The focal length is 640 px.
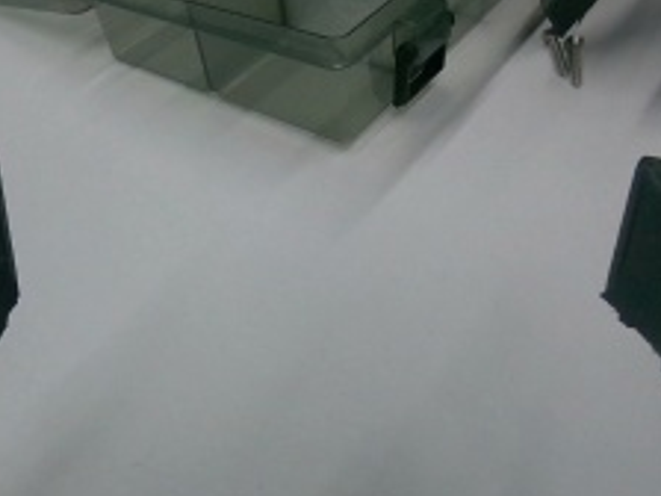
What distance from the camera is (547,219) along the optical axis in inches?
7.53

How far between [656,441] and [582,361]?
22mm

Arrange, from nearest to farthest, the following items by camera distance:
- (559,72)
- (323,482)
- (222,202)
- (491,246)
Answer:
(323,482)
(491,246)
(222,202)
(559,72)

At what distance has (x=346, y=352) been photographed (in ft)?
0.544

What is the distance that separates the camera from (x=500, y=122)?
0.222 m

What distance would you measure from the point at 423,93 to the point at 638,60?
79mm

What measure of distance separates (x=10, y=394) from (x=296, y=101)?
12.6 centimetres

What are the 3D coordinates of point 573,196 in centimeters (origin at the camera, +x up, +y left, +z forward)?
(1.6, -7.1, 19.7)

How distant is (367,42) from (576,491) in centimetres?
13.1

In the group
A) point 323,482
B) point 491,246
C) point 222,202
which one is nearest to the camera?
point 323,482

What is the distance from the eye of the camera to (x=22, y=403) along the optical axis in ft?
0.527

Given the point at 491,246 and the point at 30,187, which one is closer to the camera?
the point at 491,246

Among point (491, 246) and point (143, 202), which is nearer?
point (491, 246)

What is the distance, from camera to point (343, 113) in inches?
8.13

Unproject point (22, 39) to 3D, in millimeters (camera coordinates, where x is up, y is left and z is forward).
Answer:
(101, 150, 292)

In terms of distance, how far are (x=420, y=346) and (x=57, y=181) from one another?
14.0cm

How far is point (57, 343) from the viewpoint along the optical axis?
17.2 cm

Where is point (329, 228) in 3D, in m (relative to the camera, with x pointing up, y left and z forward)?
(0.006, 0.001, 0.195)

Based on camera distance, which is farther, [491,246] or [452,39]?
[452,39]

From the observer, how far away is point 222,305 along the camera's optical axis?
178 mm

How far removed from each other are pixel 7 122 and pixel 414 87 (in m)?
0.162

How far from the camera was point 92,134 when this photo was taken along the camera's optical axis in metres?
0.237

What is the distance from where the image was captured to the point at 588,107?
22.4 cm
